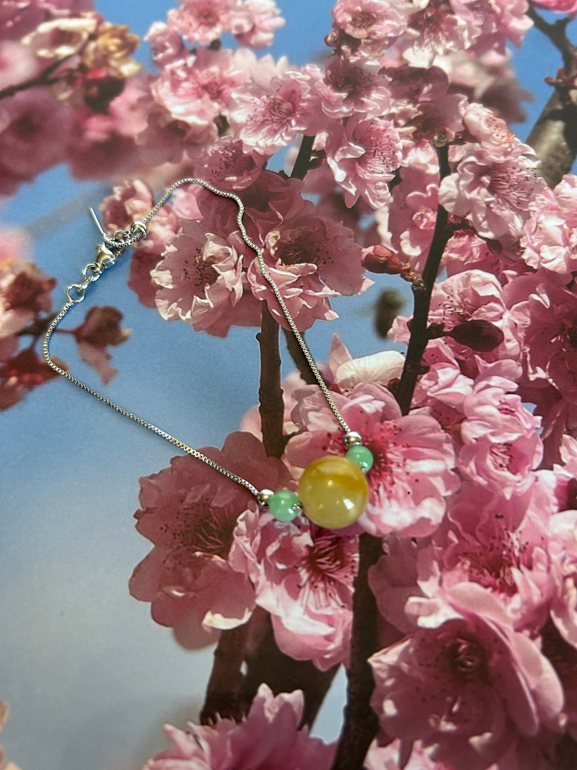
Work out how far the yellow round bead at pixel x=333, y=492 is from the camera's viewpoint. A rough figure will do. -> I'd estimate 15 centimetres.
